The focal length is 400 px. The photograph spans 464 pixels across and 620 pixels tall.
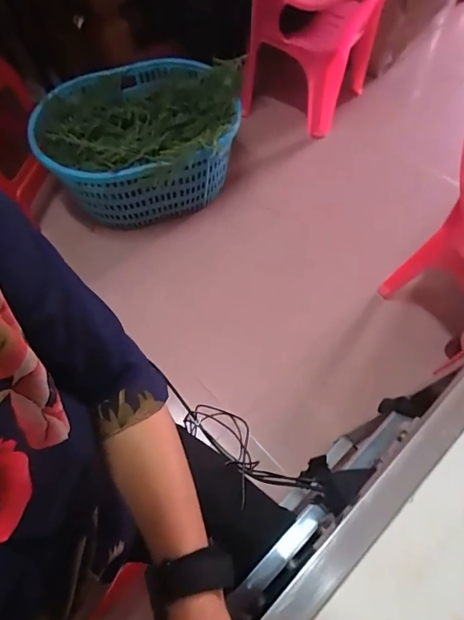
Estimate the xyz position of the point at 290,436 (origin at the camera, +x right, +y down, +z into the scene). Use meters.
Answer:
(0.181, 0.394, 1.255)

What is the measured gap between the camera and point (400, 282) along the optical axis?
126.2 cm

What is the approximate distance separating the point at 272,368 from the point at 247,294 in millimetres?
259

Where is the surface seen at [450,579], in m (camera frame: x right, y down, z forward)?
(0.188, 0.232, 0.346)

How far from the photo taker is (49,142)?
1209mm

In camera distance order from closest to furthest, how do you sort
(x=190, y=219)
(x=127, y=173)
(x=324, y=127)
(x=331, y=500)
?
(x=331, y=500) < (x=127, y=173) < (x=190, y=219) < (x=324, y=127)

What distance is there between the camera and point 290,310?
53.92 inches

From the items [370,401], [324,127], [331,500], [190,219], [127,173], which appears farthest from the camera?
[324,127]

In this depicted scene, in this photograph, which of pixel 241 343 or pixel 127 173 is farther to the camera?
pixel 241 343

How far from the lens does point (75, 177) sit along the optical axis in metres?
1.110

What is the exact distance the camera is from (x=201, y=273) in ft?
4.419

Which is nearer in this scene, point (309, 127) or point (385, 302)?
point (385, 302)

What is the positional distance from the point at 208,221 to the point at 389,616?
1.213 meters

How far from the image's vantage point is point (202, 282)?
1349mm

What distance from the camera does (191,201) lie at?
135.5 cm

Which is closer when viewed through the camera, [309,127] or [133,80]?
[133,80]

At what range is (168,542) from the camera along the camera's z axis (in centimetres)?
31.7

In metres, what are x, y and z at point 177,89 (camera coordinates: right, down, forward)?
(-0.178, -0.722, 1.318)

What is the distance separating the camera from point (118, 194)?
1.195 metres

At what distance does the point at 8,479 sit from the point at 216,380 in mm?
1076

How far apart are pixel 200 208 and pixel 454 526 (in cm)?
122.5

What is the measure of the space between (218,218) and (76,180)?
475 millimetres

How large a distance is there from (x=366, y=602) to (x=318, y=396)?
3.214 ft
